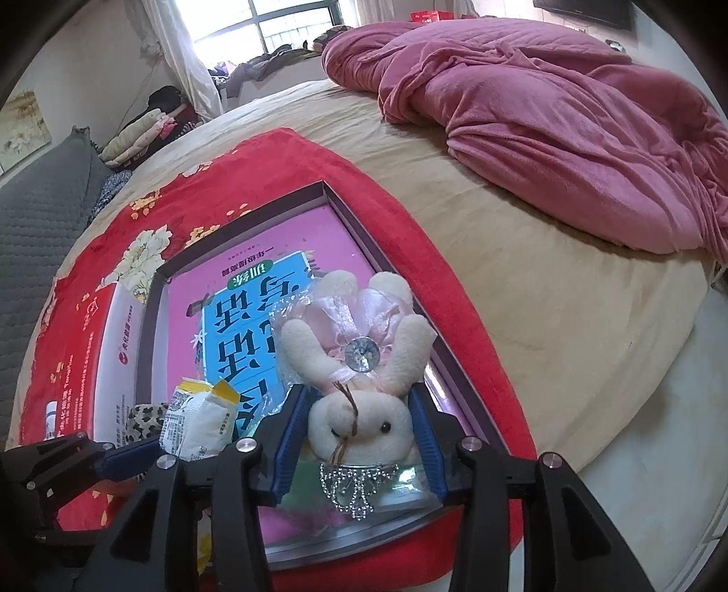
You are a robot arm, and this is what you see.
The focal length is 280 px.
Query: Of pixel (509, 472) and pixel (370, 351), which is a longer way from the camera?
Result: Pixel (370, 351).
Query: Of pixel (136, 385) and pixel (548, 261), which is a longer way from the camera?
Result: Pixel (548, 261).
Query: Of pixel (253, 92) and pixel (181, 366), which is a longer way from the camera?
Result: Pixel (253, 92).
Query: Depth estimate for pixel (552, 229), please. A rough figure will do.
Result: 22 cm.
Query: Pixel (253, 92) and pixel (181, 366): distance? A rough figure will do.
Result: 285 cm.
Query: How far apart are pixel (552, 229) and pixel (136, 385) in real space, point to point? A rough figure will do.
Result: 41 cm.
